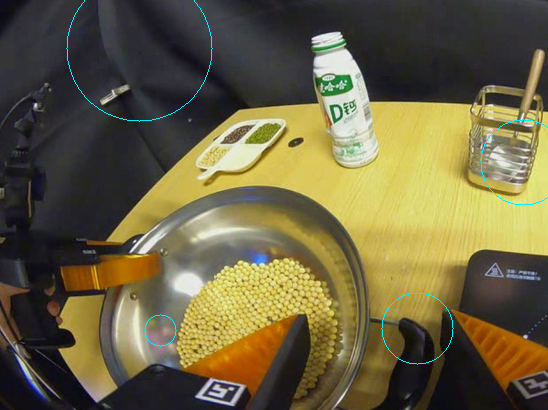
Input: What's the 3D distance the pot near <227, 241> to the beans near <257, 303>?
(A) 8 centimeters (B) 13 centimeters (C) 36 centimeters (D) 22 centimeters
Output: (A) 8 centimeters
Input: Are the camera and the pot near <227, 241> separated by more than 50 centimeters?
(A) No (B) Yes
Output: (A) No
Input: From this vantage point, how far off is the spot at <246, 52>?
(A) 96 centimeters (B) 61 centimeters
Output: (B) 61 centimeters
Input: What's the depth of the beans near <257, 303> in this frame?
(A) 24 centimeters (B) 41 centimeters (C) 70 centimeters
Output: (A) 24 centimeters
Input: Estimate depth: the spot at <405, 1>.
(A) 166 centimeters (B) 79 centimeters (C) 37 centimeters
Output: (C) 37 centimeters
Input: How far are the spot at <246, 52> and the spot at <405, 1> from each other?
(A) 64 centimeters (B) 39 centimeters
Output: (B) 39 centimeters
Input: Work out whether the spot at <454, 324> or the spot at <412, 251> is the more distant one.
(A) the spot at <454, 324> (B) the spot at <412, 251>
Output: (B) the spot at <412, 251>
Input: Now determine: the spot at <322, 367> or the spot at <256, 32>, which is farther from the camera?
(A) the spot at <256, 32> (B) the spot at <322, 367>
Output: (A) the spot at <256, 32>
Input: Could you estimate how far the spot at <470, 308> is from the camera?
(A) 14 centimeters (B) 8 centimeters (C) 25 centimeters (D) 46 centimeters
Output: (A) 14 centimeters
